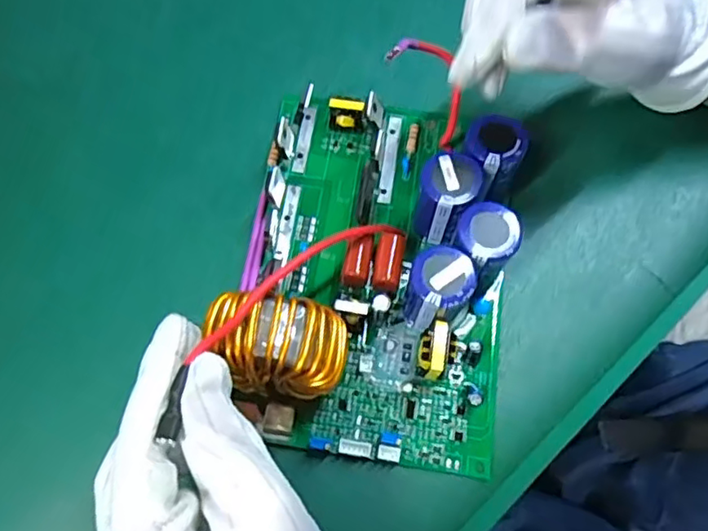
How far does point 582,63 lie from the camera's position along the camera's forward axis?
0.242 m

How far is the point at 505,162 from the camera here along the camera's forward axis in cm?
28.7

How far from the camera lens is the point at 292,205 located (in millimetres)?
335

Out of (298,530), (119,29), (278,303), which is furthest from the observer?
(119,29)

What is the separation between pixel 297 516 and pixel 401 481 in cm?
9.5

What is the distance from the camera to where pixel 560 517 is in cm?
47.5

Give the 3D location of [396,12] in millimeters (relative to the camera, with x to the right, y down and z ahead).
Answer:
(27, -165, 391)

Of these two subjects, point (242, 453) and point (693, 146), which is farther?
point (693, 146)

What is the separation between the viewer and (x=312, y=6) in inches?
15.25

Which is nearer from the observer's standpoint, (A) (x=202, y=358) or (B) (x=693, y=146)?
(A) (x=202, y=358)

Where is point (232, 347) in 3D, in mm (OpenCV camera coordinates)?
(-51, 34, 249)

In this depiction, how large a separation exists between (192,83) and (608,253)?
26.1 centimetres

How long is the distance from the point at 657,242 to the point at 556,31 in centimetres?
15.0

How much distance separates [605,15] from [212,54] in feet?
0.746

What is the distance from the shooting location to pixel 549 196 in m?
0.347

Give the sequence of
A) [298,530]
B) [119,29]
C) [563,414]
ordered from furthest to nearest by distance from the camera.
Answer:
[119,29] → [563,414] → [298,530]

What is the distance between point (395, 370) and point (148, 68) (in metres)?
0.239

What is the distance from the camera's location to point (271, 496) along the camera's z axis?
20.3cm

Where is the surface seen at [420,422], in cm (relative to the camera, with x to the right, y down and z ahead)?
(3.3, 7.8, 29.7)

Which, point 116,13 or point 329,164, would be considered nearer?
point 329,164

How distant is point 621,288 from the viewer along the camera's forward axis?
324 mm

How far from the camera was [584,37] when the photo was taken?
0.779 ft

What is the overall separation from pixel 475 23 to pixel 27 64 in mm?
287
